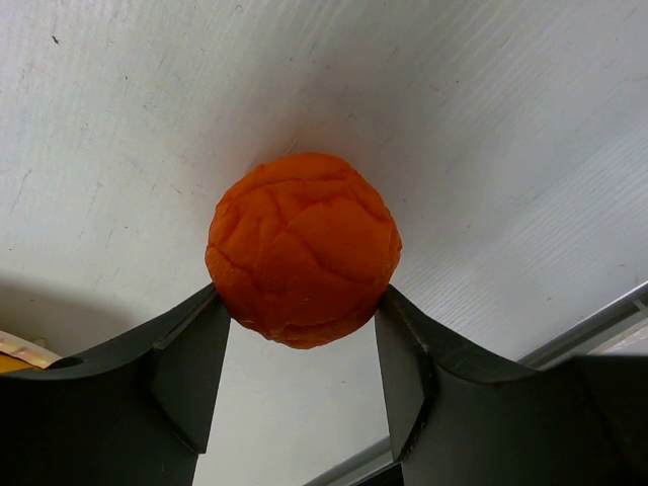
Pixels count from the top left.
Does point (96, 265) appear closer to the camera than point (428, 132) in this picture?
no

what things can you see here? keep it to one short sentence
a round orange object, two black gripper fingers, a scratched pale surface with a grey edge, and part of something yellow and cream at the left.

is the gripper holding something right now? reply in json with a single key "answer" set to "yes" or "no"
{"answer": "yes"}

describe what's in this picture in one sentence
a black two-fingered gripper is holding a wrinkly, round orange object over a scuffed whitish surface.

